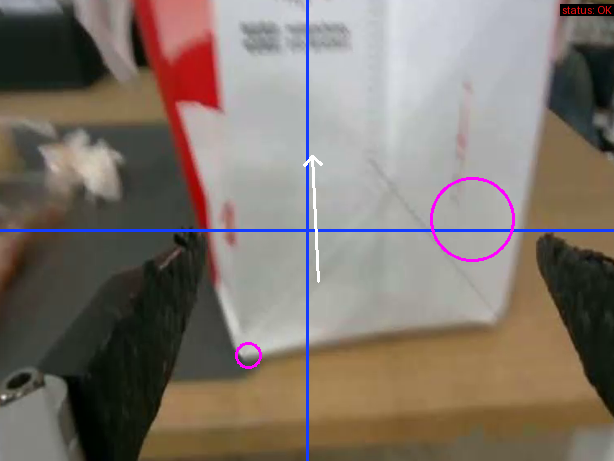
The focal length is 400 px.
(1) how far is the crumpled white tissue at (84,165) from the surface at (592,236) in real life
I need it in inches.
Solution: About 21.4 inches.
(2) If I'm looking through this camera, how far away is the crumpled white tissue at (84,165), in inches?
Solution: About 18.4 inches.
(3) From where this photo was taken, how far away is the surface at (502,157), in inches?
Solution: About 9.9 inches.
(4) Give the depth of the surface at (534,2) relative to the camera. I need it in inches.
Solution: About 8.8 inches.
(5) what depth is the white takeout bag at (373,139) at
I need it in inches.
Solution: About 9.4 inches.
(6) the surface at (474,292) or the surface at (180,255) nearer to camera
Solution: The surface at (180,255).
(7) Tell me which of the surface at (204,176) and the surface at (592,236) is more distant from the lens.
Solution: The surface at (592,236).
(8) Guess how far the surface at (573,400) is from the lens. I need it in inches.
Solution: About 10.2 inches.
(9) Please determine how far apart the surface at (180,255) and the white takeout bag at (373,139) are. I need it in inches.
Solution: About 6.2 inches.
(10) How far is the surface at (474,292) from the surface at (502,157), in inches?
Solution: About 3.2 inches.
